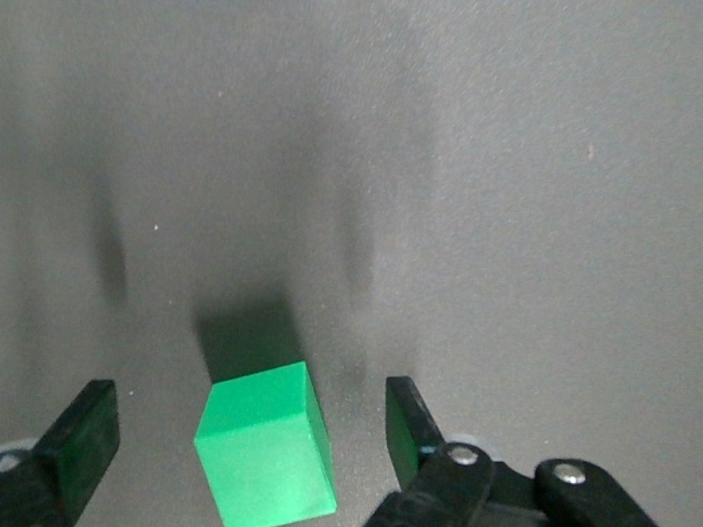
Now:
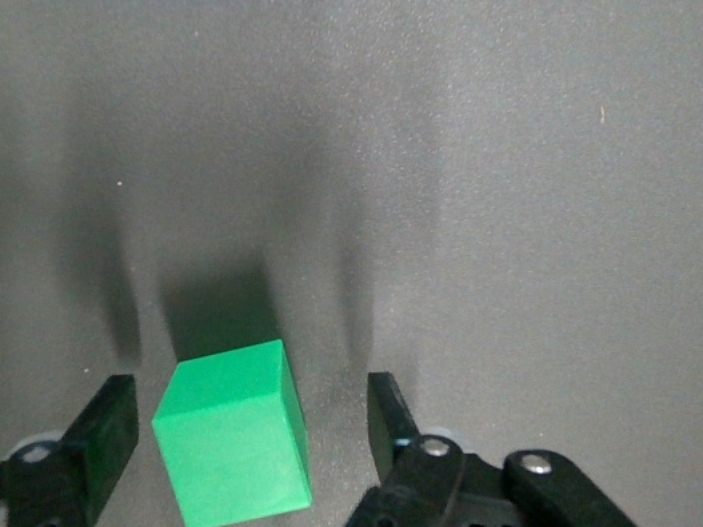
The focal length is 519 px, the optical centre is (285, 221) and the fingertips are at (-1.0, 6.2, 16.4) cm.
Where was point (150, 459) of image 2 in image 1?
[190, 472]
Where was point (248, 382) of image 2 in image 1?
[276, 402]
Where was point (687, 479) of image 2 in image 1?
[686, 481]
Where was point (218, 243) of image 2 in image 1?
[239, 263]
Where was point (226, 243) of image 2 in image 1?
[246, 262]
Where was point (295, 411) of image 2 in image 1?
[319, 427]
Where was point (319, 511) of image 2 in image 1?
[344, 515]
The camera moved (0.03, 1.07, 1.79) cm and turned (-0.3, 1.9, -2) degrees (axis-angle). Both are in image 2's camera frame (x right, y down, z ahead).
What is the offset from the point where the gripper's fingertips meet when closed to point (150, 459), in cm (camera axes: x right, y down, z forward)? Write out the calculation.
Match in image 1: (190, 472)
Lens distortion: small
With the camera's turn undone = (190, 472) rotated by (0.3, -1.9, 2) degrees = (164, 467)
Parallax in x = 164 - 150 = 14 px
Pixels from centre = 164 - 285 = -121 px
Depth = (focal length * move right - pixels from centre * move ahead) / parallax = (519 * 0.03 - (-121) * 1.79) / 14 = (15.57 - (-216.59)) / 14 = 232.16 / 14 = 16.6 cm
Right of the camera = (x - centre x) * depth / focal length = (150 - 285) * 16.6 / 519 = -4.3 cm
Down from the camera = (y - centre y) * depth / focal length = (459 - 221) * 16.6 / 519 = 7.6 cm
From the fingertips = (right, down, depth) - fingertips = (-4.3, 7.6, 16.6) - (-1.0, 6.2, 16.4) = (-3.3, 1.4, 0.2) cm
Between the fingers? maybe
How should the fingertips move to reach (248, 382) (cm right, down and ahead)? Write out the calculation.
Match in image 1: (276, 402)
Lens distortion: small
With the camera's turn undone = (276, 402) rotated by (0.3, -1.9, 2) degrees = (253, 398)
Parallax in y = 398 - 382 = 16 px
Pixels from centre = 398 - 221 = 177 px
Depth = (focal length * move down - pixels from centre * move ahead) / parallax = (519 * 1.07 - 177 * 1.79) / 16 = (555.33 - 316.83) / 16 = 238.5 / 16 = 14.9 cm
Right of the camera = (x - centre x) * depth / focal length = (248 - 285) * 14.9 / 519 = -1.1 cm
Down from the camera = (y - centre y) * depth / focal length = (382 - 221) * 14.9 / 519 = 4.6 cm
From the fingertips = (right, down, depth) - fingertips = (-1.1, 4.6, 14.9) - (-1.0, 6.2, 16.4) = (-0.1, -1.6, -1.5) cm
Between the fingers? maybe
